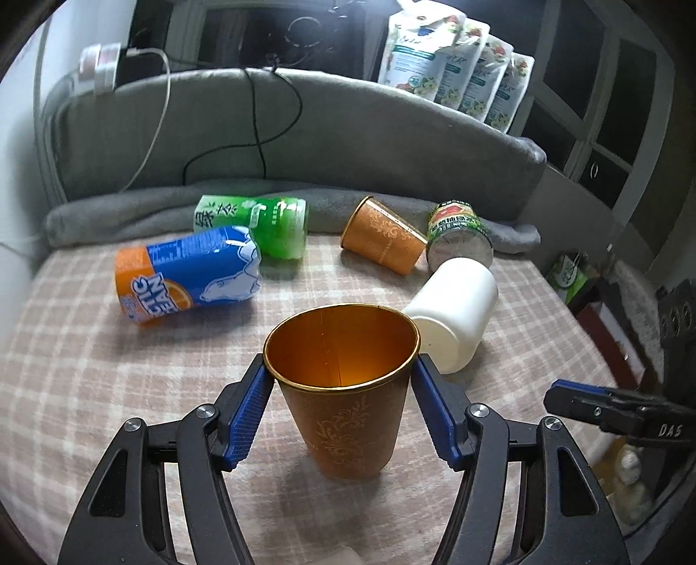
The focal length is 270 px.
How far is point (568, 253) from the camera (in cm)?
58.3
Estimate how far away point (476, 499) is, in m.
0.041
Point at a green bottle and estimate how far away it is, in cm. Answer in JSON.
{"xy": [276, 222], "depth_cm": 24.3}
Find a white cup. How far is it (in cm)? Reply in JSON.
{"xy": [453, 308], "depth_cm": 18.5}
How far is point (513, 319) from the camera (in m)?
0.298
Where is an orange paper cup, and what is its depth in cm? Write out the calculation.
Position in the image: (375, 232)
Endpoints: (350, 217), (417, 259)
Apparent span = √((417 - 350)² + (259 - 217)²) = 79 px
Physical span ≈ 8.3 cm
Depth = focal length · physical span / apparent span = 270 · 8.3 / 79 = 28.4 cm
